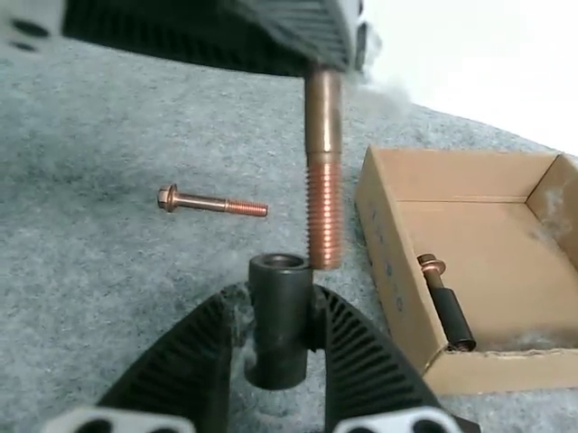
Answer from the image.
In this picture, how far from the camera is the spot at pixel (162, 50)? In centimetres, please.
10.3 centimetres
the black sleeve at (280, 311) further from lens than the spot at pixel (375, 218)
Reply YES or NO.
NO
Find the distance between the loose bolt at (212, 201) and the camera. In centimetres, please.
28.7 centimetres
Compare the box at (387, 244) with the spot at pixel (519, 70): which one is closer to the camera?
the box at (387, 244)
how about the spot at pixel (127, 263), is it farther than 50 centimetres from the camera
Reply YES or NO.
NO
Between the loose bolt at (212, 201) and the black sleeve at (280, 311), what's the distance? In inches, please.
7.5 inches
